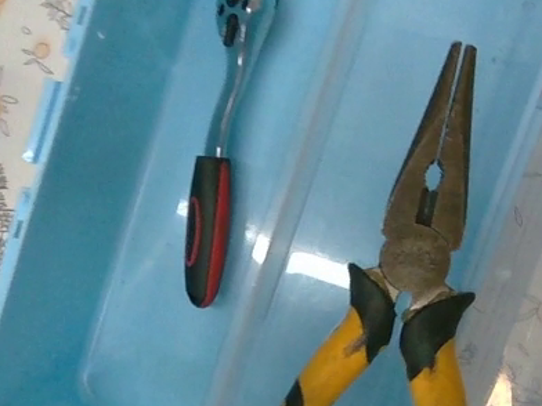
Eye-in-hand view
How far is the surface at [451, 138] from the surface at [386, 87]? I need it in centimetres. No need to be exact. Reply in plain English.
The estimated distance from the surface at [386, 87] to the surface at [451, 138] is 9 centimeters.
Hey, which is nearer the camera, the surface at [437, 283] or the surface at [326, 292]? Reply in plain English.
When the surface at [437, 283] and the surface at [326, 292] are compared by distance to the camera, the closer is the surface at [437, 283].
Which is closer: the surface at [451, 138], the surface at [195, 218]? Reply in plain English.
Between the surface at [451, 138] and the surface at [195, 218], the one closer to the camera is the surface at [451, 138].
